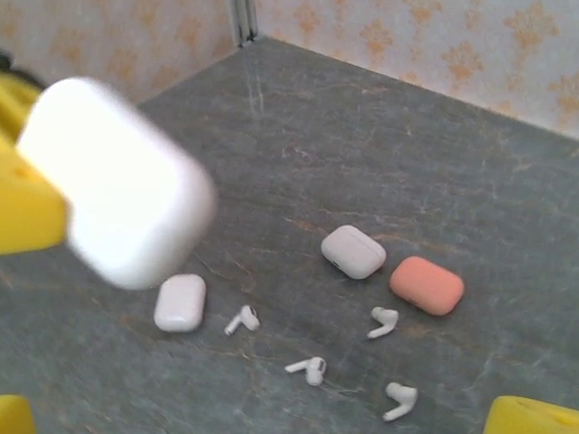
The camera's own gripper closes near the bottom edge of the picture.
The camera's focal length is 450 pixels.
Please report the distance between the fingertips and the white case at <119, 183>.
6.9cm

